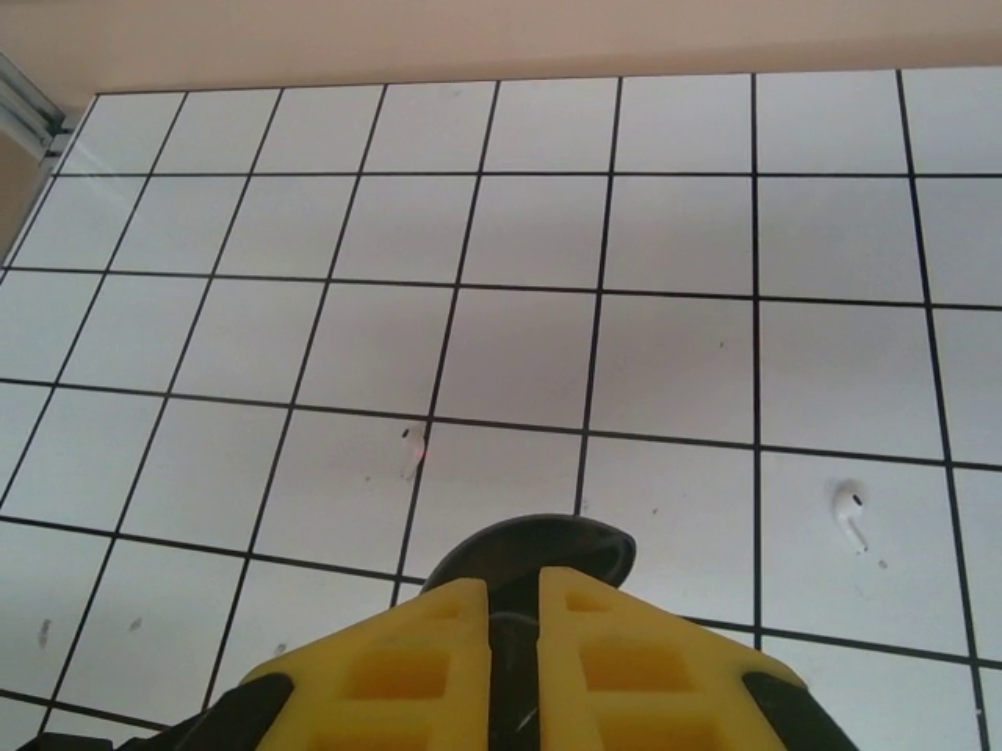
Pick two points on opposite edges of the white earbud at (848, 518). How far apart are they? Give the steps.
Actual span: about 3.2 cm
Edge pixels: (846, 484), (851, 543)
Span in pixels = sqrt((851 - 846)^2 + (543 - 484)^2) = 59 px
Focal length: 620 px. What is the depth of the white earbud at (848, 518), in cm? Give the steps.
Distance from the camera = focal length * actual span / span in pixels = 620 * 3.2 / 59 = 33.6 cm
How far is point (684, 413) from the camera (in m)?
0.373
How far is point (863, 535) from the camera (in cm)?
33.0
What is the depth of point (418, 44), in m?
0.500
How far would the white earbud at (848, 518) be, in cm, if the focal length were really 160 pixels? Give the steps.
Distance from the camera = focal length * actual span / span in pixels = 160 * 3.2 / 59 = 8.7 cm
